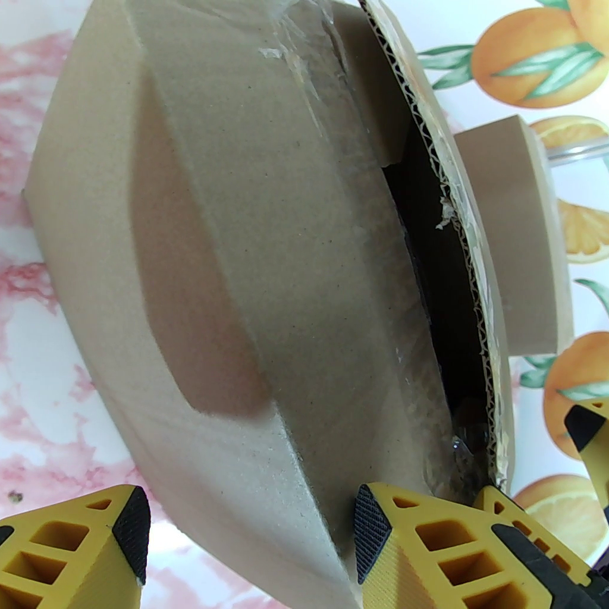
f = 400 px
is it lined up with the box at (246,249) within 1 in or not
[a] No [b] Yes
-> [a] No
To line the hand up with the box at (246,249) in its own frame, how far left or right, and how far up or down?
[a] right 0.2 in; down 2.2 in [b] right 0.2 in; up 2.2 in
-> [b] right 0.2 in; up 2.2 in
